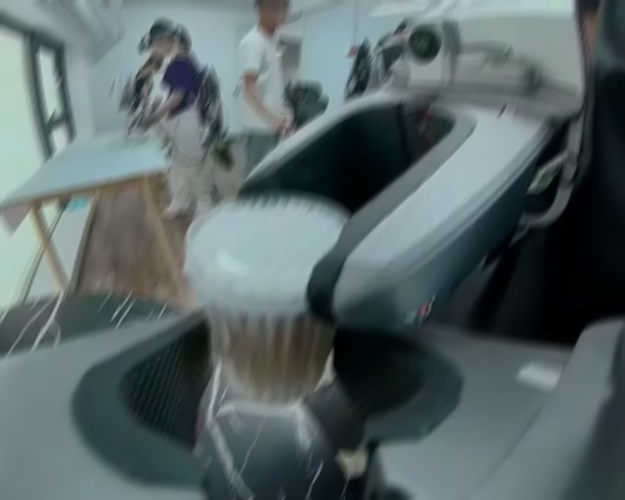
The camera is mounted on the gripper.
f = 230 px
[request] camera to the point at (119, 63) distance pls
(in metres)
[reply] It's about 1.95 m away.
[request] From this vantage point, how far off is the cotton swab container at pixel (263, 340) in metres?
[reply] Roughly 0.07 m.
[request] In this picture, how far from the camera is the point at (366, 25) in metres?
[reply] I'd say 2.09 m.
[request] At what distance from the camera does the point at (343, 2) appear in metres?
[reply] 2.04 m, roughly.
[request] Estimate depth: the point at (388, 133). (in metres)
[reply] Depth: 0.11 m.
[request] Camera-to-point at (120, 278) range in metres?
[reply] The camera is 1.25 m from the point at (120, 278).
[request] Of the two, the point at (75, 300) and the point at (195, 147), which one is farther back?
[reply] The farther one is the point at (195, 147).
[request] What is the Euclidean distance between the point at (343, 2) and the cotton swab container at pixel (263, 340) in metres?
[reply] That's roughly 3.88 m.
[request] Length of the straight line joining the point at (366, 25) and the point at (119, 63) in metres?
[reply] Straight line: 3.71 m.
